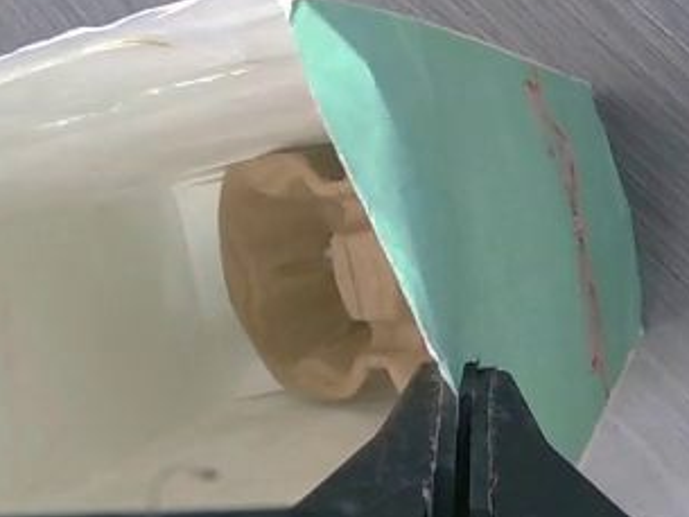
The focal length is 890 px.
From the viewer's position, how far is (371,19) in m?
0.144

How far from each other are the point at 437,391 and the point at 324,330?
26.2 centimetres

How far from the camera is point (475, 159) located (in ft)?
0.540

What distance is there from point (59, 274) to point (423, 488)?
28.3 centimetres

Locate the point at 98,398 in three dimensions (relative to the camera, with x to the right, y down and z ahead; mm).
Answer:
(-91, 53, 351)

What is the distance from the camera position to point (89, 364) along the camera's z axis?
35.1 centimetres

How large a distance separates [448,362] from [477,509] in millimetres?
48

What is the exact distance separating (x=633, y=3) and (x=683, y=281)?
0.394 feet

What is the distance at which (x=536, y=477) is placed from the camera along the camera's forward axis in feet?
0.299

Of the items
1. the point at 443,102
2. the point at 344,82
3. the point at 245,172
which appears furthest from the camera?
the point at 245,172

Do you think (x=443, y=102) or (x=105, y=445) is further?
(x=105, y=445)

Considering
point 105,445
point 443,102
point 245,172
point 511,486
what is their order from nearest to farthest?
point 511,486 < point 443,102 < point 105,445 < point 245,172

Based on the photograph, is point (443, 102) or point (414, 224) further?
point (443, 102)

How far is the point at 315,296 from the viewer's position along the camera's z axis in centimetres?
38.5

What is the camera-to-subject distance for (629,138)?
1.198 feet

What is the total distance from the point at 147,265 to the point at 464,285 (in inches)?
10.39

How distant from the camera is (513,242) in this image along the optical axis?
0.174 metres

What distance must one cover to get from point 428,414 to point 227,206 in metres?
0.272

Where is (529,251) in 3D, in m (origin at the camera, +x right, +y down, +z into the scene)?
(0.039, -0.001, 0.184)

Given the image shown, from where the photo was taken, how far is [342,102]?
0.131 meters

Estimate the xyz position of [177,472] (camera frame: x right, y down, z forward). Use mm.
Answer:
(-60, 80, 339)

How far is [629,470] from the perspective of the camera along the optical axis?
0.367 meters

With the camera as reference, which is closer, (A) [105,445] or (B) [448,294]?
(B) [448,294]
